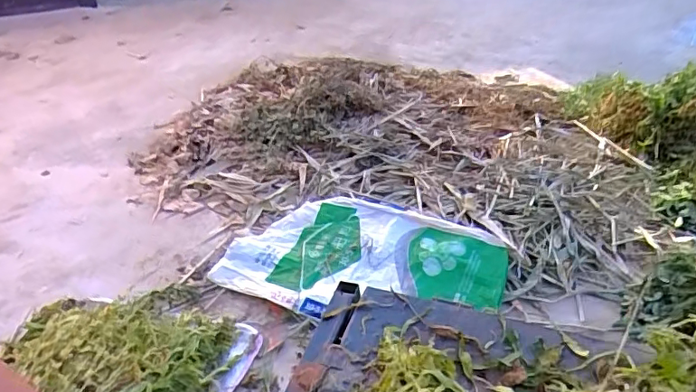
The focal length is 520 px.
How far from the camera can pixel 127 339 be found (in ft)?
4.551

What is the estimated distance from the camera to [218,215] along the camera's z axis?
208.1 centimetres

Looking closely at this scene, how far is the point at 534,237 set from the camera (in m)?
1.822

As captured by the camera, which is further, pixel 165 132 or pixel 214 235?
pixel 165 132

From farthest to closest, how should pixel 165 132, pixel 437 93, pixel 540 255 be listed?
pixel 437 93, pixel 165 132, pixel 540 255

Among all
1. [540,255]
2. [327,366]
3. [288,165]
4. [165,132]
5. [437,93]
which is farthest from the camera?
[437,93]

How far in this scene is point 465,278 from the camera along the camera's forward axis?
66.37 inches

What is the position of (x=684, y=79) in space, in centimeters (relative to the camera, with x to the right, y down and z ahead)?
(149.9, -51.7, 232.3)

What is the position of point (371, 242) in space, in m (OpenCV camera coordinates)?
(0.078, 0.158, 1.773)

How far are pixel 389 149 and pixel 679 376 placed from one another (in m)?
1.757

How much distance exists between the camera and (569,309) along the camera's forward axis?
64.50 inches

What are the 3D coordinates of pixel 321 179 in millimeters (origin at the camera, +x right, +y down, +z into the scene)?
(-112, -70, 2191)

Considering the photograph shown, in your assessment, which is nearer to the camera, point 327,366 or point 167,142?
point 327,366

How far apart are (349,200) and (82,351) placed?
0.981 m

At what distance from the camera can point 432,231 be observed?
1805 mm

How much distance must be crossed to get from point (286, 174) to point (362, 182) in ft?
1.049

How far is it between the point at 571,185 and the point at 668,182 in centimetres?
41.7

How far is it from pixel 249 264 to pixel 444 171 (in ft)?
3.186

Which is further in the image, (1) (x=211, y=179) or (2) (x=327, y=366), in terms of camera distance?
(1) (x=211, y=179)

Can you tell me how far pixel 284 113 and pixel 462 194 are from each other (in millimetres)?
973

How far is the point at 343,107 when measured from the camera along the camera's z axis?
8.332 ft

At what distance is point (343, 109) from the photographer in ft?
8.329

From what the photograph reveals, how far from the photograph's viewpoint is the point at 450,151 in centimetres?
235.2
